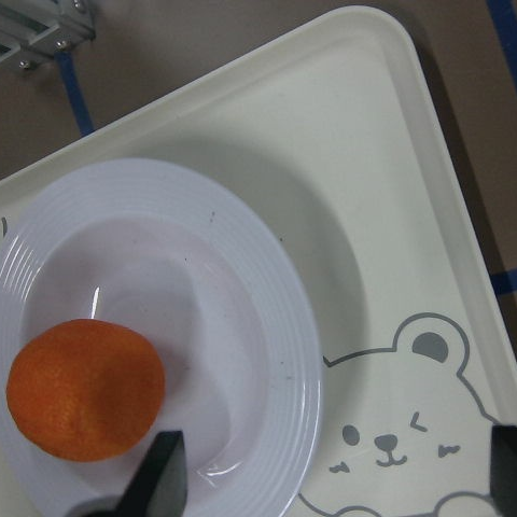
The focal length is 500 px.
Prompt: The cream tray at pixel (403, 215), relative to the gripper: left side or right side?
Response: right

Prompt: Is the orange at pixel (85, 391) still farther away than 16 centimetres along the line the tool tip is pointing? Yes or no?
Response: no

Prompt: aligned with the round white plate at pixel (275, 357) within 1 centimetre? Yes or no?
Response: no

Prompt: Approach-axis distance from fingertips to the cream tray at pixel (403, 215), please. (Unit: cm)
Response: 9.4 centimetres

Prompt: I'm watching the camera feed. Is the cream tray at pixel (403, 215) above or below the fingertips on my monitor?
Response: above

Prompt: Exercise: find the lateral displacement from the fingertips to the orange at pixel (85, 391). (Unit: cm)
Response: left by 11.2 centimetres

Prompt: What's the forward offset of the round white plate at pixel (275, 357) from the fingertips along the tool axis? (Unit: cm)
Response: 8.8 centimetres

